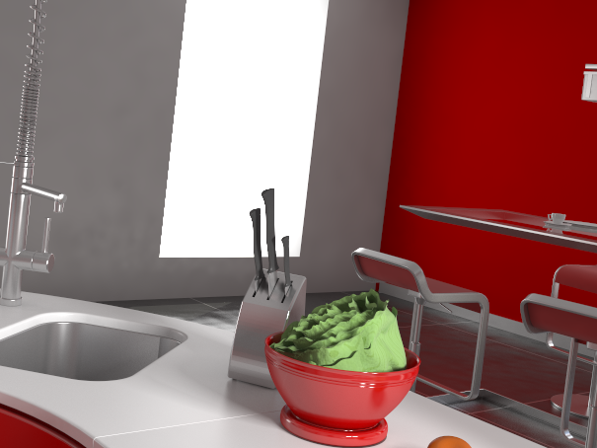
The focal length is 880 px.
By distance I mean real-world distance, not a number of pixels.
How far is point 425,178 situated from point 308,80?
126 centimetres

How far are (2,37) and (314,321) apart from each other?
4517 millimetres

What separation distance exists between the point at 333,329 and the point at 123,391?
1.17 ft

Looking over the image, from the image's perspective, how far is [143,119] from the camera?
5.95 metres

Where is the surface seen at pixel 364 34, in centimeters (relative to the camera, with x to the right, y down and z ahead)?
(54, -156, 712)

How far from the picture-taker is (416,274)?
335cm

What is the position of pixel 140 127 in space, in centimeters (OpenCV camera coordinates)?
(-108, -66, 594)

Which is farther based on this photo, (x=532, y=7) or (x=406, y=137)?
(x=406, y=137)

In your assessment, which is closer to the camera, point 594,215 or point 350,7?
point 594,215

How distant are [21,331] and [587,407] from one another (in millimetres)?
3792

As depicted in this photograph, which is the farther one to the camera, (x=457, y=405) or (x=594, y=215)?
(x=594, y=215)

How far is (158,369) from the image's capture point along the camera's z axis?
1495mm

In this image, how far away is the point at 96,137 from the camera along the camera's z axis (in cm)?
575

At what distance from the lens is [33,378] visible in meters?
1.37

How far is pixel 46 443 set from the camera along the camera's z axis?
1.24 meters

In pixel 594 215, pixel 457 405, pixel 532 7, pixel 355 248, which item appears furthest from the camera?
pixel 355 248

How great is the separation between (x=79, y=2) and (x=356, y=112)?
8.46ft

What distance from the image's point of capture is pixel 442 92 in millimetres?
7097

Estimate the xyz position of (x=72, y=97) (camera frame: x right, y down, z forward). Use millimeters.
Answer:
(-1464, -821, 5594)

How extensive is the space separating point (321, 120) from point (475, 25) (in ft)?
4.68

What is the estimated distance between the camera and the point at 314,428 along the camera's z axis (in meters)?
1.24

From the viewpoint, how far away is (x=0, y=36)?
5.23 meters

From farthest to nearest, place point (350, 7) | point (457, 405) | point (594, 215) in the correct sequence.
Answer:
point (350, 7)
point (594, 215)
point (457, 405)
